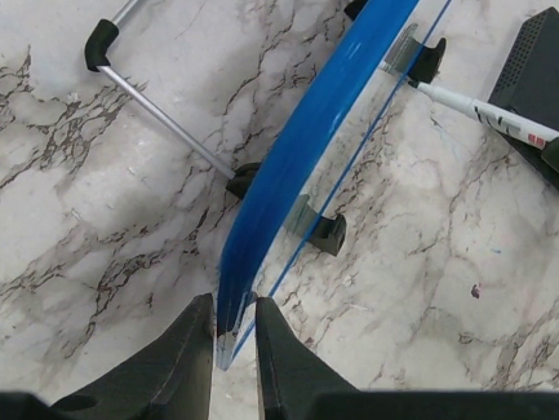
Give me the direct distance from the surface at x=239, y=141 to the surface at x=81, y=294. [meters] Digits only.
0.119
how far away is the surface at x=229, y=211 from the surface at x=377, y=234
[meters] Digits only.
0.101
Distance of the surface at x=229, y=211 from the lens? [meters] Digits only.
0.281
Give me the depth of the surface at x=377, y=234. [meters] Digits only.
0.324
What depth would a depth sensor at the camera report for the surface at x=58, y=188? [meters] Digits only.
0.243
